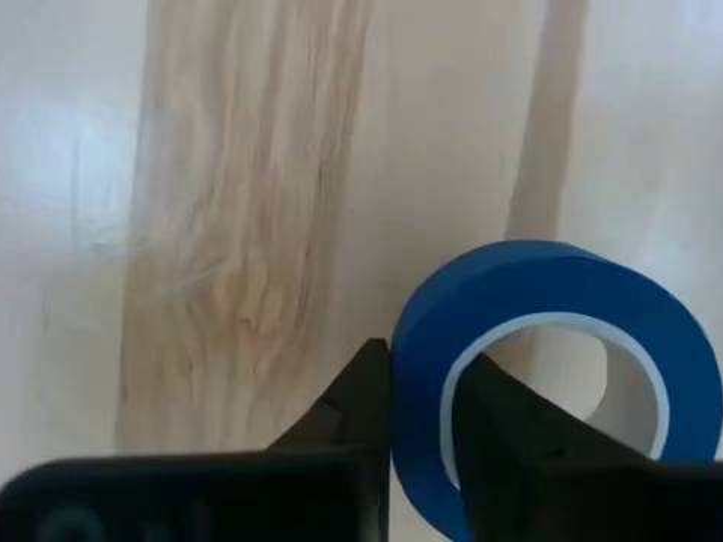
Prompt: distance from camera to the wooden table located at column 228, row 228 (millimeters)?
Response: approximately 114 millimeters

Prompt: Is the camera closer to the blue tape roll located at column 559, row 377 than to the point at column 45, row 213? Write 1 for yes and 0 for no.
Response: 0

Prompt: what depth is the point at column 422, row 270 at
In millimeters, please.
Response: approximately 124 millimeters

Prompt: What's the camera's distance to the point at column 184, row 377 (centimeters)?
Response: approximately 11.7 centimeters

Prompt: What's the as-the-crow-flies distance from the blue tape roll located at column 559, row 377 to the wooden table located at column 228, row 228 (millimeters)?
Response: approximately 99 millimeters

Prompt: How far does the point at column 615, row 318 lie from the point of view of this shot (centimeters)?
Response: approximately 8.2 centimeters

